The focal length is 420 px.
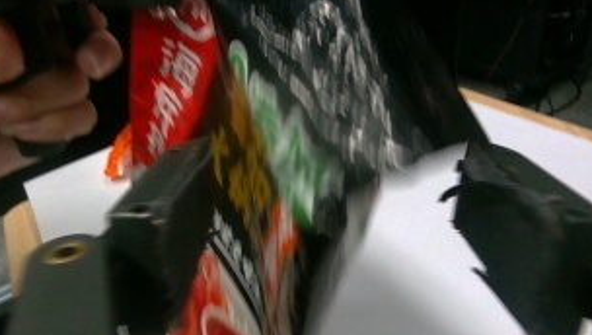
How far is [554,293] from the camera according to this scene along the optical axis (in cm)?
7.0

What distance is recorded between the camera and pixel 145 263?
7.0 cm

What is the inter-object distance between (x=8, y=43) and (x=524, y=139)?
0.463 m

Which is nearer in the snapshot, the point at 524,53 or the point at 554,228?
the point at 554,228

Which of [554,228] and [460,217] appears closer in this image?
[554,228]

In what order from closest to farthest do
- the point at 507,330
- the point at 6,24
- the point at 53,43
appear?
the point at 6,24, the point at 53,43, the point at 507,330

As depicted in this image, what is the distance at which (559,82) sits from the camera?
167.5 centimetres

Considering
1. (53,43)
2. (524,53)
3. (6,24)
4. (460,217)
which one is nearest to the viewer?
(460,217)

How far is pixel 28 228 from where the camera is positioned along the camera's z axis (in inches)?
18.91

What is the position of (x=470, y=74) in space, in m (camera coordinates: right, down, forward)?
(0.699, -0.372, 1.684)

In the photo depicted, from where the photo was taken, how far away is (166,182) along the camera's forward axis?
79 mm

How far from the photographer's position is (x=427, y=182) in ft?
1.391

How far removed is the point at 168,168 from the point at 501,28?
166.5cm

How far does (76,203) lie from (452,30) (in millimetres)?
1485

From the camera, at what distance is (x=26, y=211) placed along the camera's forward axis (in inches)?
20.22

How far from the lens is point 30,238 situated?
46.5cm

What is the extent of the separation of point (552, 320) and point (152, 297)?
2.67 inches

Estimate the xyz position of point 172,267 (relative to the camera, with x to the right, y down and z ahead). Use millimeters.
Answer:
(-21, 17, 73)

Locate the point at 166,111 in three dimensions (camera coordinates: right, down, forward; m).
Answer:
(-0.053, -0.023, 0.173)

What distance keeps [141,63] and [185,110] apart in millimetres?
32

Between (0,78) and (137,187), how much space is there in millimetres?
149

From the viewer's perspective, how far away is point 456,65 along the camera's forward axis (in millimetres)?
1658

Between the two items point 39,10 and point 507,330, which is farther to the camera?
point 507,330
